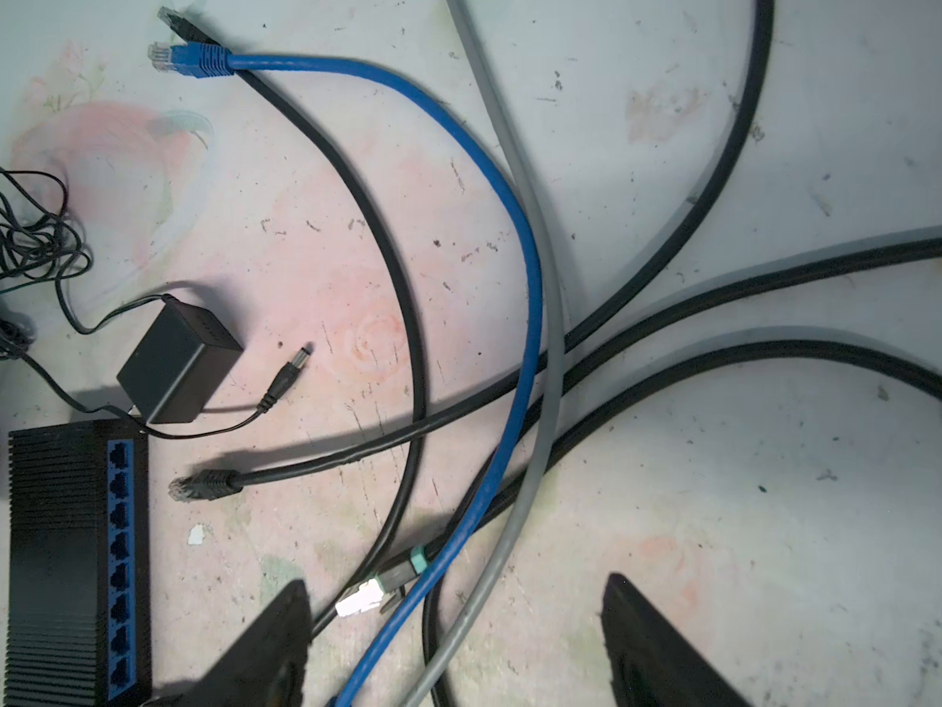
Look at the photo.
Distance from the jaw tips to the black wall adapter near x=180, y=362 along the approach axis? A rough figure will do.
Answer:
4 inches.
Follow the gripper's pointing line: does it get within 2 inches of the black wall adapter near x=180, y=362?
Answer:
No.
